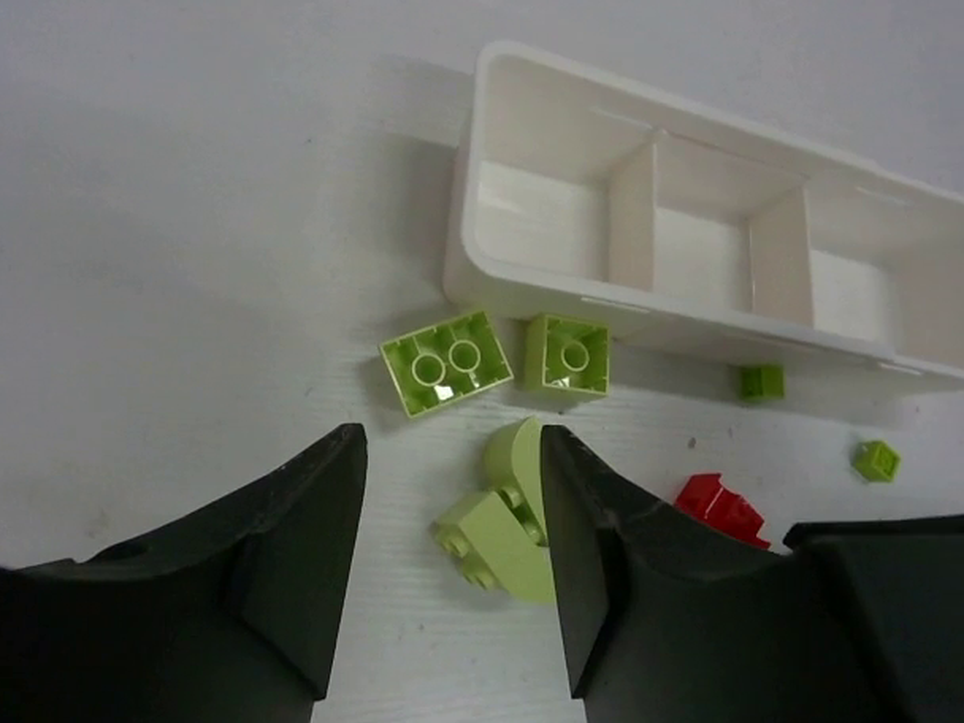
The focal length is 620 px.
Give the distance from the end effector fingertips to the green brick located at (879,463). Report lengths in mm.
~277mm.
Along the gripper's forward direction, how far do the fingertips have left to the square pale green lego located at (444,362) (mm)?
~77mm.
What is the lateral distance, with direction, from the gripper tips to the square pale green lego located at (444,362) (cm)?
Left: 1.0cm.
